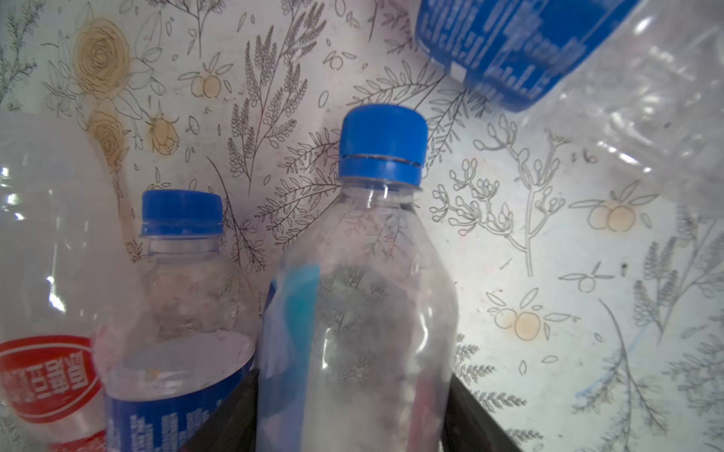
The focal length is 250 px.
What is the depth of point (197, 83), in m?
0.135
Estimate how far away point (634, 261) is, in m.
0.110
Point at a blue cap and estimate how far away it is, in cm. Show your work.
Pixel: (179, 212)
Opposite edges: (182, 190), (182, 235)
Apparent size = 235 - 190 = 45 px
Physical size ≈ 1.7 cm
Distance = focal length × physical size / apparent size = 250 × 1.7 / 45 = 9.4 cm
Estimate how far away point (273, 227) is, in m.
0.136
